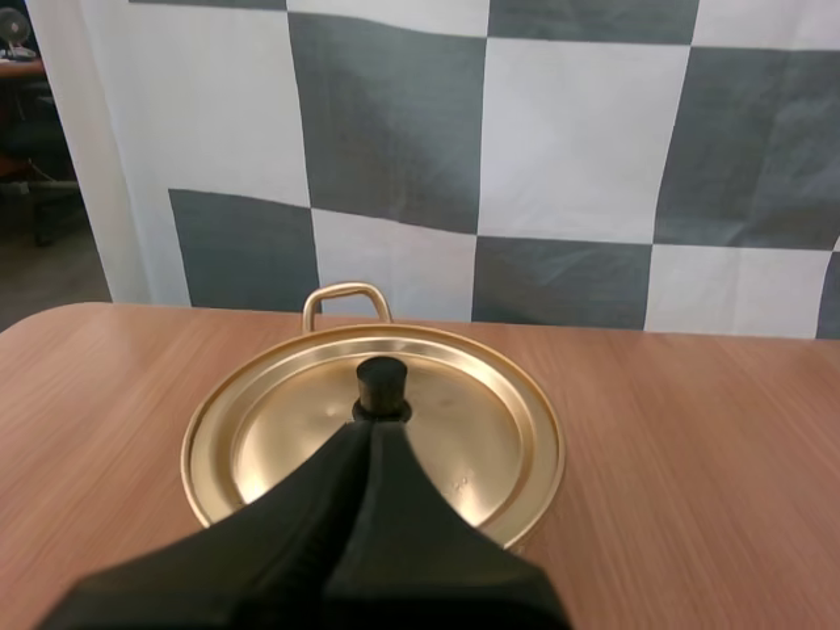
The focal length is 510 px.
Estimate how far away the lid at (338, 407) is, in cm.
24.6
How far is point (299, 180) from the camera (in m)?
0.460
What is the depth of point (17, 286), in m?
2.074
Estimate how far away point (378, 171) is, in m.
0.439
